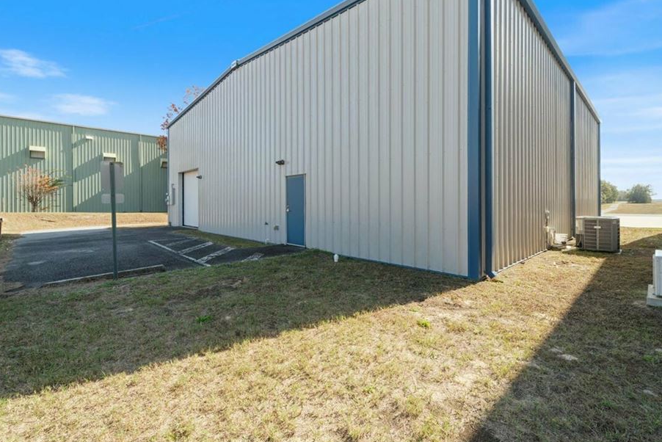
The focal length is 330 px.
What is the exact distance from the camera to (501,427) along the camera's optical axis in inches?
84.5

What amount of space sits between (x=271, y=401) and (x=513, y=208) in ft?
21.4

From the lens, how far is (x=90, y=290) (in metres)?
5.46

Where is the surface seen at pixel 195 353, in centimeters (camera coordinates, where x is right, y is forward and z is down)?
(-133, 326, 129)

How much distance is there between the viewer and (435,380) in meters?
2.73

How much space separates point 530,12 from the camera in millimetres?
7601

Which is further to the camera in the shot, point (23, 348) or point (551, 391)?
point (23, 348)

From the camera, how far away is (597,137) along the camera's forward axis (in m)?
18.4

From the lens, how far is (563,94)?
34.9 ft

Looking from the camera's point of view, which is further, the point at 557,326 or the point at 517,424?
the point at 557,326

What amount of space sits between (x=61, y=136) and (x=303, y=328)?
28446mm

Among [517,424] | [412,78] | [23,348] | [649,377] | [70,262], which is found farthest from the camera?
[70,262]

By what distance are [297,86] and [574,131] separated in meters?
10.2

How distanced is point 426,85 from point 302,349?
535 cm

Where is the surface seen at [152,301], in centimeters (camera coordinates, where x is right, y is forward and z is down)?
(-263, 486, 118)

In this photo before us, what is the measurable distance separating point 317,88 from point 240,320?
21.6ft

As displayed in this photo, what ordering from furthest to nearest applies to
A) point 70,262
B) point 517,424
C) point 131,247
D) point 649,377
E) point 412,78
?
point 131,247, point 70,262, point 412,78, point 649,377, point 517,424

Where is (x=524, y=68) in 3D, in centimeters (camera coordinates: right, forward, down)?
(454, 754, -358)

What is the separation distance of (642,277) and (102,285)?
9603 millimetres

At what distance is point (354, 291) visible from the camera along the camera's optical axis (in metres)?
5.28

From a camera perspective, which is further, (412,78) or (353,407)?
(412,78)

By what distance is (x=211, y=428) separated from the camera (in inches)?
86.4

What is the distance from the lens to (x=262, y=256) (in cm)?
840
